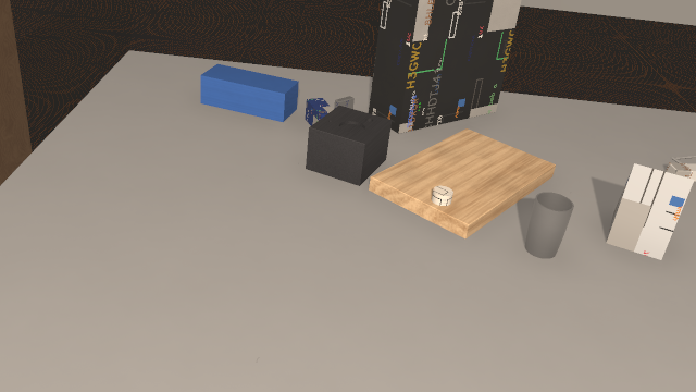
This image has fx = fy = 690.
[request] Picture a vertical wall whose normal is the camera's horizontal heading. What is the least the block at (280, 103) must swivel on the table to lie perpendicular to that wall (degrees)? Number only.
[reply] 76
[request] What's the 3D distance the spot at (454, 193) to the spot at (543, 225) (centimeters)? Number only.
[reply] 10.9
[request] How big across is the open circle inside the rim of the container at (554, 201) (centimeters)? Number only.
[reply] 3.3
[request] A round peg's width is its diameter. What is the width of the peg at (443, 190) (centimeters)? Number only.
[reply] 2.0
